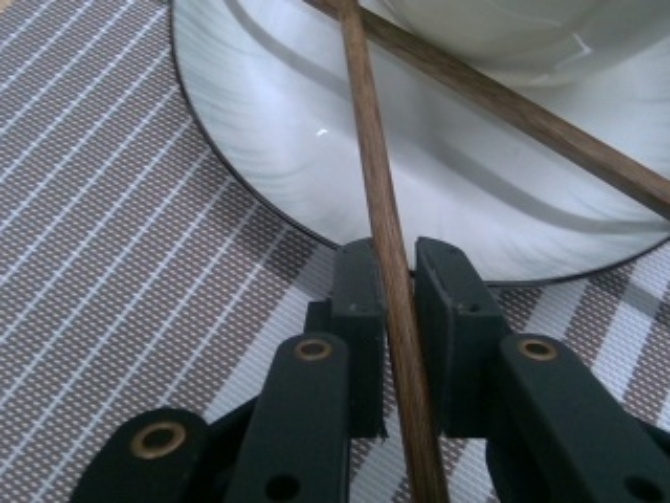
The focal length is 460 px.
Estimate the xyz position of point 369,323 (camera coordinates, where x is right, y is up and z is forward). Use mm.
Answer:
(6, -12, 73)

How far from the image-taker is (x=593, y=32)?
10.2 centimetres

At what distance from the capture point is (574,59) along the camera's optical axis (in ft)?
0.37

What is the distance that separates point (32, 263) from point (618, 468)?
161 mm

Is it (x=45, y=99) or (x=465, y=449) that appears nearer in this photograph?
(x=465, y=449)

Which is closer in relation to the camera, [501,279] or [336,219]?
[501,279]

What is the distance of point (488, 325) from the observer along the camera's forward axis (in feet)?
0.23

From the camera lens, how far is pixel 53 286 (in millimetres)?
144

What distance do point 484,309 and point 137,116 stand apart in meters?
0.14

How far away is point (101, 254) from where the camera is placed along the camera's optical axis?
146 mm

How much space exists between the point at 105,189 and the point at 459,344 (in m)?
0.13

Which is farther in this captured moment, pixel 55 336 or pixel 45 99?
pixel 45 99

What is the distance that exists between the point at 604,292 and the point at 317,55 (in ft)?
0.41

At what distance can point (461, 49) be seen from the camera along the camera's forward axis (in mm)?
100

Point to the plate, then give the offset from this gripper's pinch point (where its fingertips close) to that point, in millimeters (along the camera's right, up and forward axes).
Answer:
(258, 158), offset (-36, 34, 23)

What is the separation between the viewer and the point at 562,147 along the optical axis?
3.80 inches

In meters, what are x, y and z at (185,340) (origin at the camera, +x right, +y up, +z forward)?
(-0.044, -0.027, 0.138)

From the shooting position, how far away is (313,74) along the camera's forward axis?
0.517ft
